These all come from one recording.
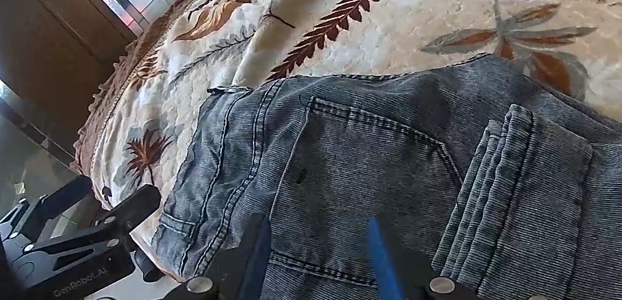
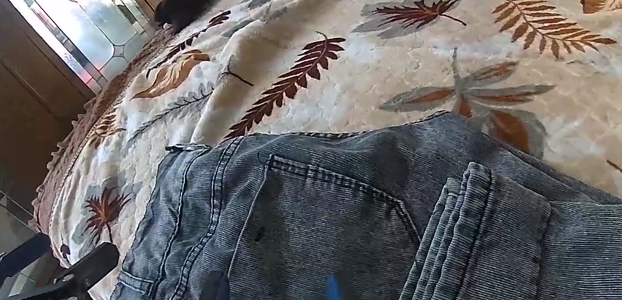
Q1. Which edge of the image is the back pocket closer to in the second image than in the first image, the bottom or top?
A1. bottom

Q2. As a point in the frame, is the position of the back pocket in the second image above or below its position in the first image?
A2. below

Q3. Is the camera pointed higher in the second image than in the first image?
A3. yes

